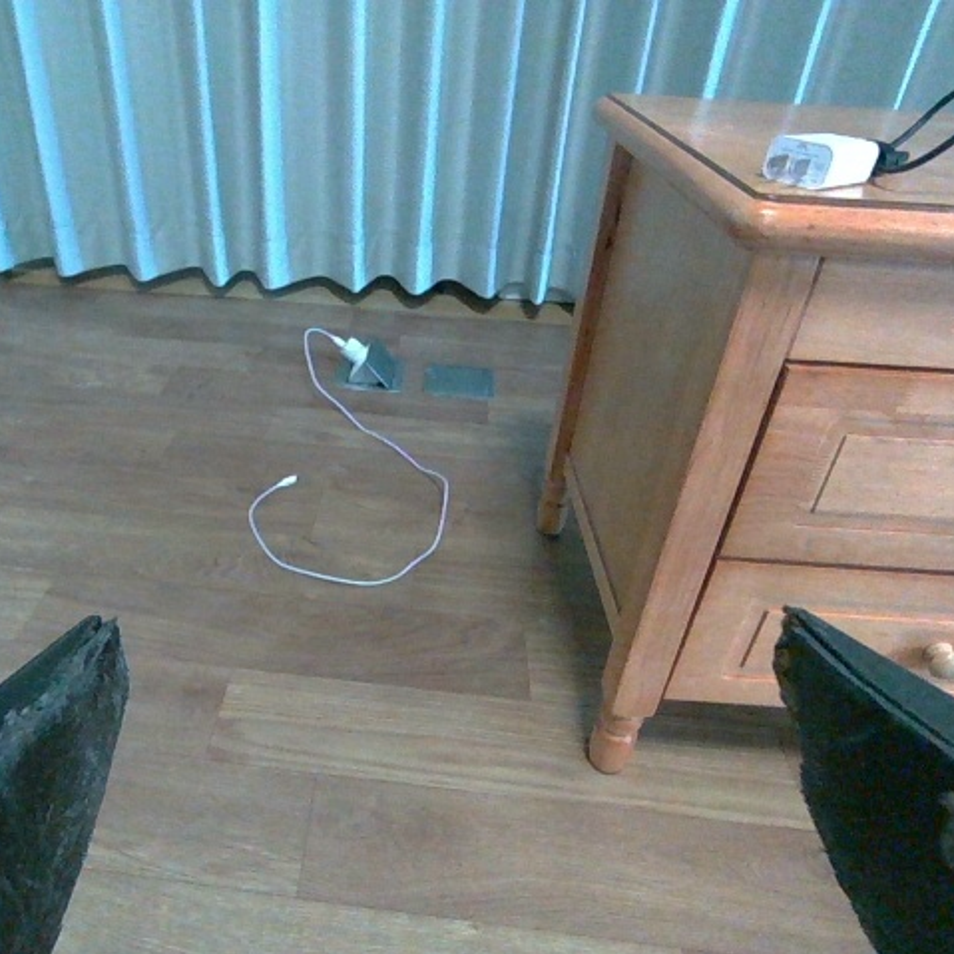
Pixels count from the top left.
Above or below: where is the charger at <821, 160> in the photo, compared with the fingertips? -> Above
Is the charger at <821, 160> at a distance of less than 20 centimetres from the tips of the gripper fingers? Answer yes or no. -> No
